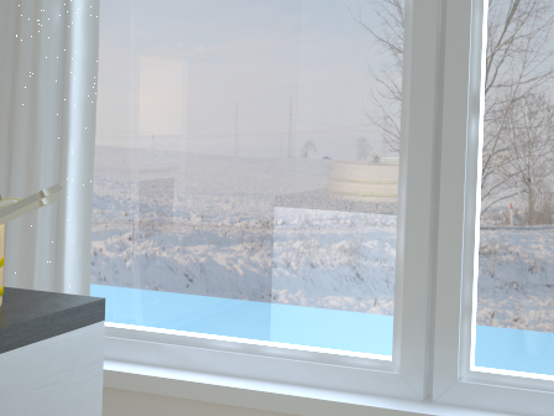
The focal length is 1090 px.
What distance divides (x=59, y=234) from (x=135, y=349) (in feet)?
1.33

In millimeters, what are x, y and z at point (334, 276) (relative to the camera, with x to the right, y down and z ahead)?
(157, 185, 3000)

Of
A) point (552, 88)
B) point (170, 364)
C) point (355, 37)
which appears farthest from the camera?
point (170, 364)

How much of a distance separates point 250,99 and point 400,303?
2.29 feet

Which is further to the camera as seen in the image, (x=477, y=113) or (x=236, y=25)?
(x=236, y=25)

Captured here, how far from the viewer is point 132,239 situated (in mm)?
3231

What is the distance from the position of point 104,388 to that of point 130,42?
100 cm

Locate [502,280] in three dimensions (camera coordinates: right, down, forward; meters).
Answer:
(0.58, 0.18, 2.83)

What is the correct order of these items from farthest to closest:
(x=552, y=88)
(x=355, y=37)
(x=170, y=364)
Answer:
(x=170, y=364) > (x=355, y=37) > (x=552, y=88)

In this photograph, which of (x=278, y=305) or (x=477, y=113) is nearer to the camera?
(x=477, y=113)

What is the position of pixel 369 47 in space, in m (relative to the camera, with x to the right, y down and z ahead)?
(0.25, -0.43, 2.91)

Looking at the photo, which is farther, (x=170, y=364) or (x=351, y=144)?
(x=170, y=364)

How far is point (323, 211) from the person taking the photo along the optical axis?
118 inches

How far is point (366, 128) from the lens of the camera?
2.93 meters

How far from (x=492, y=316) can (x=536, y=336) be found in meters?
0.12

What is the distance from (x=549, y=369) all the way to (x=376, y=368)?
45 centimetres

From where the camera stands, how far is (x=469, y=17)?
2.77m

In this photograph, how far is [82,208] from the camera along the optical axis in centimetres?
313

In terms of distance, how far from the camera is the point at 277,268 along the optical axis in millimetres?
3062

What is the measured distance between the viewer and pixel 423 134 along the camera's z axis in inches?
112

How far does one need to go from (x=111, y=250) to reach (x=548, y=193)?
129cm

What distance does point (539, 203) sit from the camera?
109 inches

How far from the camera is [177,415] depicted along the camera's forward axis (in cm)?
311
